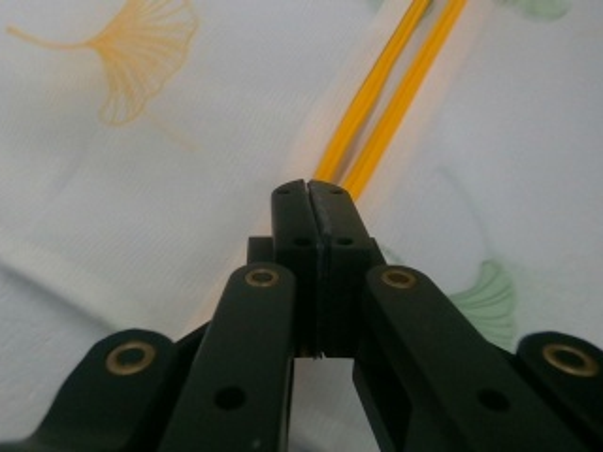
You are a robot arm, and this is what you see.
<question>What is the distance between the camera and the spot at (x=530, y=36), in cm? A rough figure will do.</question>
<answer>Approximately 16 cm.</answer>
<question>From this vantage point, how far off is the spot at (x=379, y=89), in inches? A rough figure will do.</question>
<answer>Approximately 6 in.</answer>
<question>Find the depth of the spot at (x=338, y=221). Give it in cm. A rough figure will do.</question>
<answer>Approximately 9 cm.</answer>
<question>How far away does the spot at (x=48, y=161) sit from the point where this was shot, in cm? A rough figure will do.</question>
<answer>Approximately 12 cm.</answer>
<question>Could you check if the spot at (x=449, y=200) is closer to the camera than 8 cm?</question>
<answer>No.</answer>
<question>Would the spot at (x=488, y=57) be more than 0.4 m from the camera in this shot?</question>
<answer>No.</answer>
